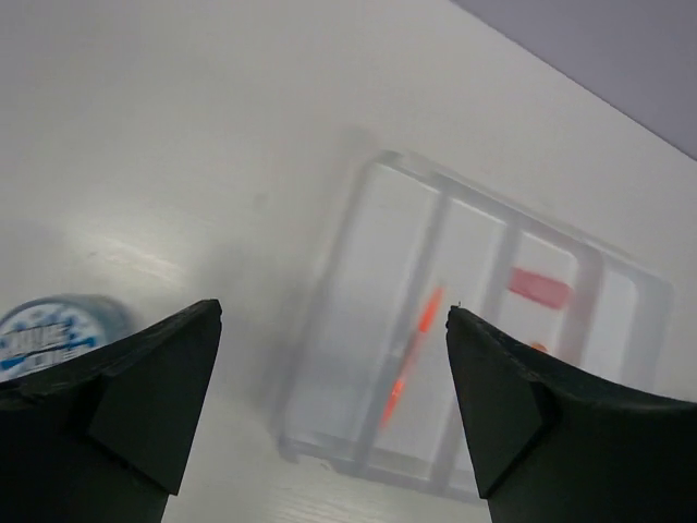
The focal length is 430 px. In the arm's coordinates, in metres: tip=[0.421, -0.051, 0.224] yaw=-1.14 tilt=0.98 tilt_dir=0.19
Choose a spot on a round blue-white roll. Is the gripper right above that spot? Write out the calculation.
Round blue-white roll: at (49, 331)
Spot straight below the gripper: (257, 299)
Gap right in the picture: about -0.127 m
Gap up in the picture: about -0.017 m
Picture right, in the arm's axes = (cos(yaw), sin(yaw)) = (cos(-1.14), sin(-1.14)) = (0.418, -0.909)
Picture up, in the arm's axes = (-sin(yaw), cos(yaw)) = (0.909, 0.418)
Move = gap right * picture right + gap up * picture up = -0.127 * (0.418, -0.909) + (-0.017) * (0.909, 0.418) = (-0.069, 0.108) m
Target = tip + move = (0.421, -0.051) + (-0.069, 0.108) = (0.352, 0.057) m
Length of the move = sqrt((-0.069)^2 + 0.108^2) = 0.128 m
Lined up (within 0.02 m)? 0.128 >= 0.02, so no
